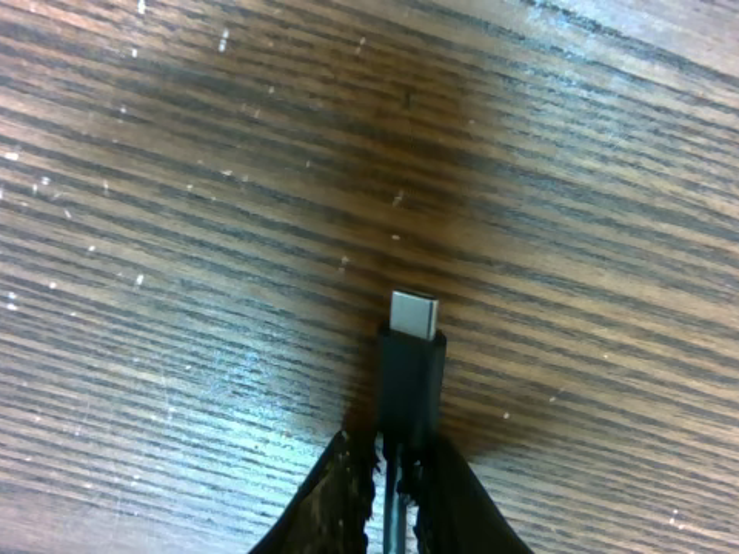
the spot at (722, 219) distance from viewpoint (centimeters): 7.8
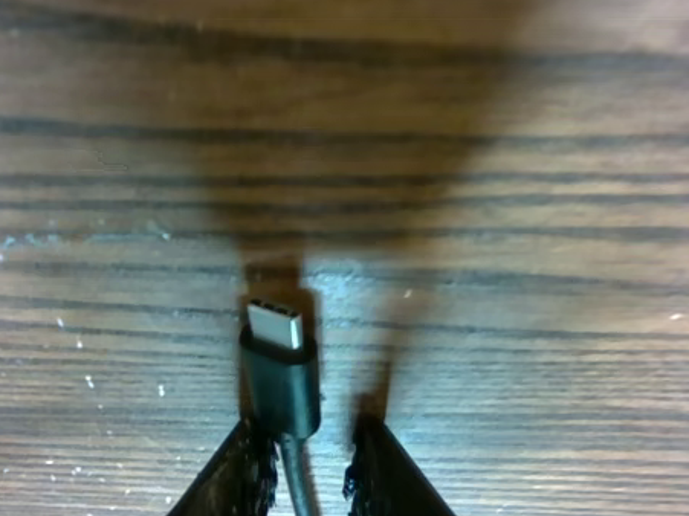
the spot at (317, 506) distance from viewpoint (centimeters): 11.4
